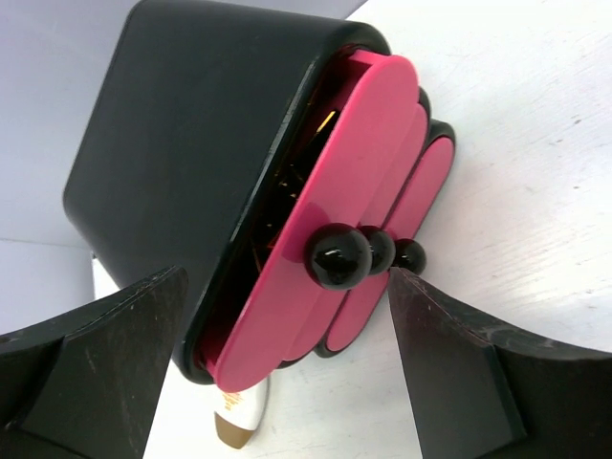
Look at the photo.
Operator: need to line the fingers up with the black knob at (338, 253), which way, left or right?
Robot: right
